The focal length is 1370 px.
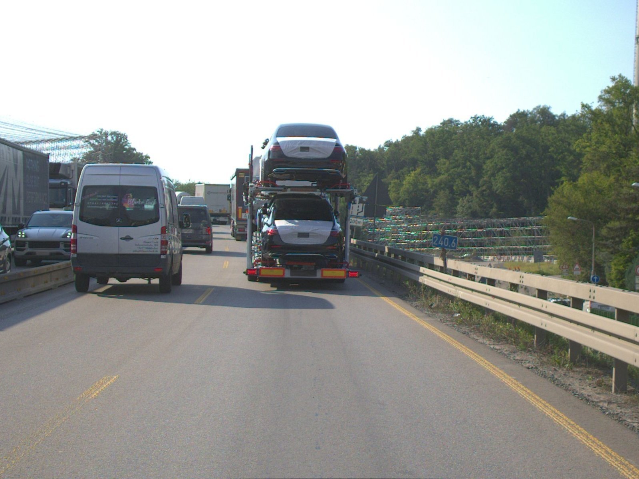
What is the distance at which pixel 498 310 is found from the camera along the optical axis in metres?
20.4

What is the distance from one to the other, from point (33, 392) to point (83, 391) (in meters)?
0.43

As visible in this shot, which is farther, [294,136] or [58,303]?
[294,136]

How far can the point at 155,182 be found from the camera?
26.8 m

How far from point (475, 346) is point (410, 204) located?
3783cm

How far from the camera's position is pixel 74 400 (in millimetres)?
11269

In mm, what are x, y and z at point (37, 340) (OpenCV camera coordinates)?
(-3458, 1231, 16822)

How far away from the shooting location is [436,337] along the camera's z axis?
1794 cm

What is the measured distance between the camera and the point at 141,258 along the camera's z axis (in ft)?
87.4

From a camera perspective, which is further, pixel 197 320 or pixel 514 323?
pixel 197 320

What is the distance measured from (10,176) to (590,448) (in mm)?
36846

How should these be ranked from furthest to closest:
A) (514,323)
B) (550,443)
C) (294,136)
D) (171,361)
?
(294,136)
(514,323)
(171,361)
(550,443)

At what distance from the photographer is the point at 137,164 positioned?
26831mm

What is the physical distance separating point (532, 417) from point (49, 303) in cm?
1496

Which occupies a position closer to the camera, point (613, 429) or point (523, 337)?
point (613, 429)

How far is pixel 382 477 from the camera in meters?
8.08

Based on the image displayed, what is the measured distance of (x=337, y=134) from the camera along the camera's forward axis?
3040 cm

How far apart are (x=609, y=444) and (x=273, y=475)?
8.12 ft

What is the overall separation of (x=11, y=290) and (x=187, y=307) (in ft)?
10.5

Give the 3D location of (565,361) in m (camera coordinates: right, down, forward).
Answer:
(2.59, 1.27, 14.39)

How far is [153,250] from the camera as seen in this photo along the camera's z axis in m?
26.7

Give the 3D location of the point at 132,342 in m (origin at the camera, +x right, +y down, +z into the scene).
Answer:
(-2.28, 1.25, 16.68)

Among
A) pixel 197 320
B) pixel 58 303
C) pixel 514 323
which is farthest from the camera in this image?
pixel 58 303
